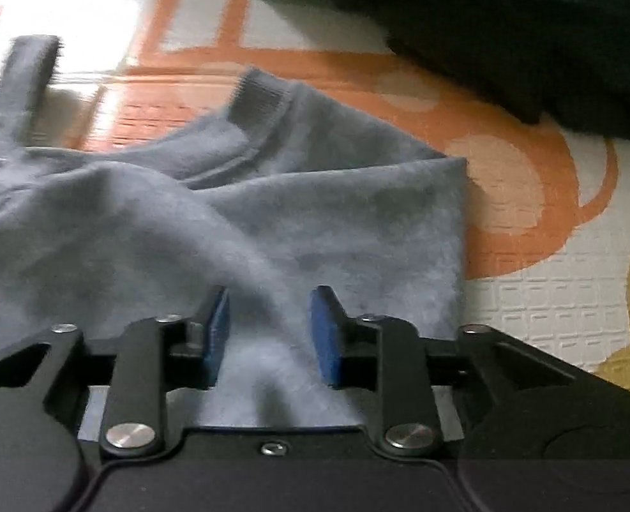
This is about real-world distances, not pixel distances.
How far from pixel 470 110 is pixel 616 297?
157 mm

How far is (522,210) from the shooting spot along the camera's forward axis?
0.27 m

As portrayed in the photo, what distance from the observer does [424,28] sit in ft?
1.02

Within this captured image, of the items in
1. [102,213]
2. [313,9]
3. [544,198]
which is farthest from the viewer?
[313,9]

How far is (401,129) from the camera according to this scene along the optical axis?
29.2cm

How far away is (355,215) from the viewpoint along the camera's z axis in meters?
0.24

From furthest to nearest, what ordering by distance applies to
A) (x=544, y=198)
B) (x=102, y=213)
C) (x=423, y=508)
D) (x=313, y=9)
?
(x=313, y=9)
(x=544, y=198)
(x=102, y=213)
(x=423, y=508)

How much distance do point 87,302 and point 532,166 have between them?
26.9 centimetres

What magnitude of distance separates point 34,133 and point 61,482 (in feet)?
1.00

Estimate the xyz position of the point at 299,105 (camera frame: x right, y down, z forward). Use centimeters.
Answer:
(-0.8, -8.4, 25.9)

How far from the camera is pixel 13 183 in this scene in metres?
0.24

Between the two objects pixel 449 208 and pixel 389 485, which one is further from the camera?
pixel 449 208

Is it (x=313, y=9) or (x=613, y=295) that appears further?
(x=313, y=9)

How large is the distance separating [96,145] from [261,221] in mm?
133

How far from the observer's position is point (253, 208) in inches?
9.33

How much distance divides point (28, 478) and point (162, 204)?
0.19 meters

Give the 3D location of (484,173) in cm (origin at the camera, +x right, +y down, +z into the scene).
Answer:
(10.4, -4.7, 27.7)

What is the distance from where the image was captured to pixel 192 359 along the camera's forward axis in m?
0.09

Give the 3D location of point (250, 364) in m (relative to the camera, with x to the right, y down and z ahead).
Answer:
(-0.025, 0.043, 0.185)

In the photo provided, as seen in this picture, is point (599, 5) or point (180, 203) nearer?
point (180, 203)

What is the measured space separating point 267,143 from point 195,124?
0.05 m

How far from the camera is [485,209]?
264mm

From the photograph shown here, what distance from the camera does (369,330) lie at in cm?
9.9
